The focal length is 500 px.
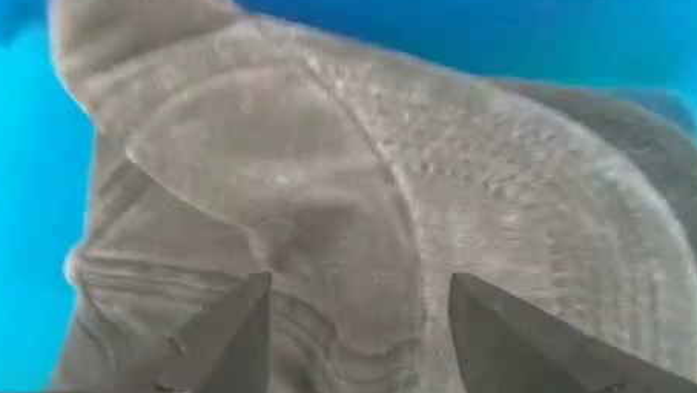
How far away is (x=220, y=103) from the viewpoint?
132mm

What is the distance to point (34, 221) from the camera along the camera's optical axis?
8.14 inches

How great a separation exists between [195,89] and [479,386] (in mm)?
99

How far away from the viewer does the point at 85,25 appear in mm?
130

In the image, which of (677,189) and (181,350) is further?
(677,189)

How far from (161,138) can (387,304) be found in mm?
74

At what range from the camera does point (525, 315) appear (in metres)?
0.085

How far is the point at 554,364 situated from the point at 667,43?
163mm

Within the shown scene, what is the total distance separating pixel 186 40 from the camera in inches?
5.27

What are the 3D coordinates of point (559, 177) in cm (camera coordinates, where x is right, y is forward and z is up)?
(5.5, 13.3, 0.5)

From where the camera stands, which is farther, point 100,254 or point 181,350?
point 100,254

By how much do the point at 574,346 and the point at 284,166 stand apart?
0.266ft

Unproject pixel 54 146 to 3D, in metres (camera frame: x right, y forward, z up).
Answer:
(-0.128, 0.209, 0.022)

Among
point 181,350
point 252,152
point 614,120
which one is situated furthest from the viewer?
point 614,120

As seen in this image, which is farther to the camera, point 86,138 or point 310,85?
point 86,138

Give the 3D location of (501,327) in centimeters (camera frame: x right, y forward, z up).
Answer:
(2.5, 8.3, -2.2)

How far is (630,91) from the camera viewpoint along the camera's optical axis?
195 millimetres

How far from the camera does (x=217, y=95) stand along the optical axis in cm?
13.2

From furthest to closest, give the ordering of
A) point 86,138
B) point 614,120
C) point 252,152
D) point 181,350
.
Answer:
point 86,138 → point 614,120 → point 252,152 → point 181,350

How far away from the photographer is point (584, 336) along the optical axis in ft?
0.254

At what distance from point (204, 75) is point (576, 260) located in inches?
4.27

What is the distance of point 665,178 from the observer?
0.491 feet
